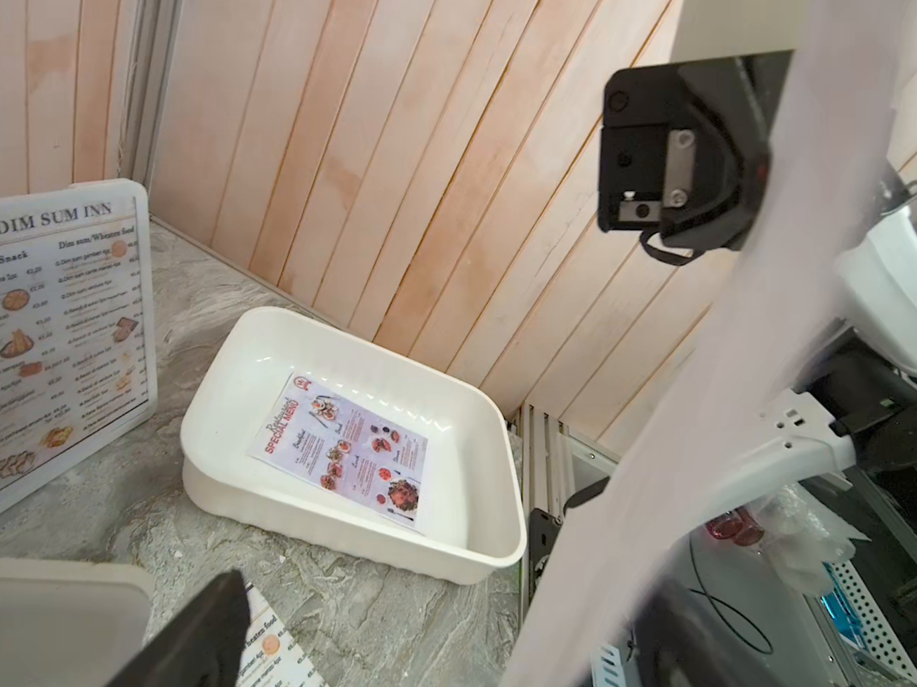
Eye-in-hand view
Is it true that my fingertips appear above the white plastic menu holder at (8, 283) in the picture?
No.
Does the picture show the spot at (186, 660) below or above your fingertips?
The spot at (186, 660) appears below the fingertips in the picture.
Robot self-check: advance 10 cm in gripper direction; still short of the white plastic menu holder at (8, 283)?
yes
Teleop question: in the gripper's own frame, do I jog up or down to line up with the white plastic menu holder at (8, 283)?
For pointing at the white plastic menu holder at (8, 283), the required vertical shift in the tool frame is down.
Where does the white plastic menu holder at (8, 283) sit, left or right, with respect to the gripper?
Relative to the end effector, the white plastic menu holder at (8, 283) falls on the left.
